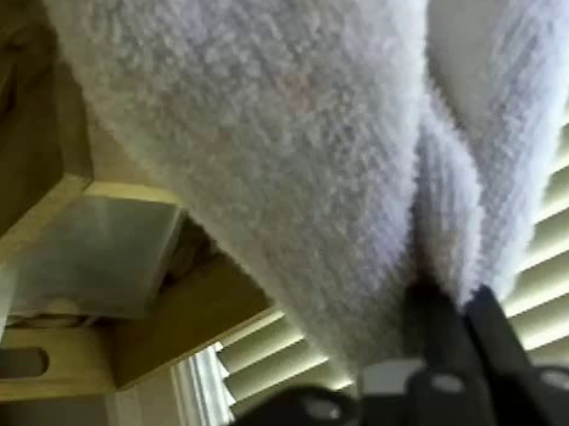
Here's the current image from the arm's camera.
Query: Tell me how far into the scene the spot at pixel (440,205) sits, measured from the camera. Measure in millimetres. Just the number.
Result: 142
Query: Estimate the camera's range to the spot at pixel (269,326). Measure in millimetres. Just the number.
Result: 580
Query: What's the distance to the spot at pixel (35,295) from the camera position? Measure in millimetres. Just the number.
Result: 555
